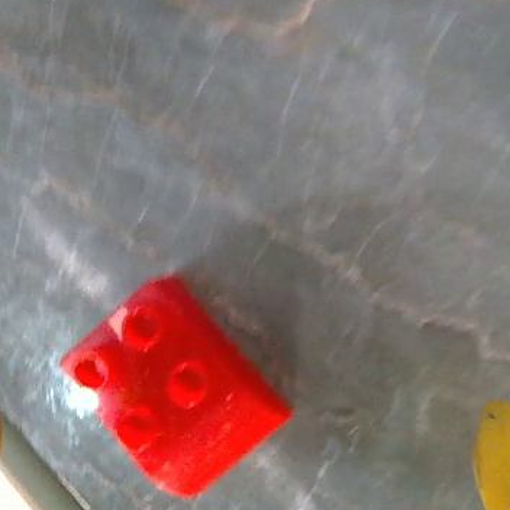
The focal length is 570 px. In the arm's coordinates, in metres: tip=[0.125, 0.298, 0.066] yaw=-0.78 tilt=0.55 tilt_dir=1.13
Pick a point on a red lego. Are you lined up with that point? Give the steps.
Red lego: pixel (176, 386)
Where the gripper would land: (279, 367)
Offset right in the picture ≈ -0.021 m
Offset up in the picture ≈ -0.001 m
Picture right, in the arm's axes = (cos(yaw), sin(yaw)) = (cos(-0.78), sin(-0.78)) = (0.711, -0.703)
Picture up, in the arm's axes = (-sin(yaw), cos(yaw)) = (0.703, 0.711)
Move = offset right × picture right + offset up × picture up = -0.021 × (0.711, -0.703) + (-0.001) × (0.703, 0.711) = (-0.016, 0.014) m
Target = tip + move = (0.125, 0.298) + (-0.016, 0.014) = (0.109, 0.312) m
Distance to move = √((-0.016)² + 0.014²) = 0.021 m
Lined up (within 0.02 m)? 0.021 ≥ 0.02, so no
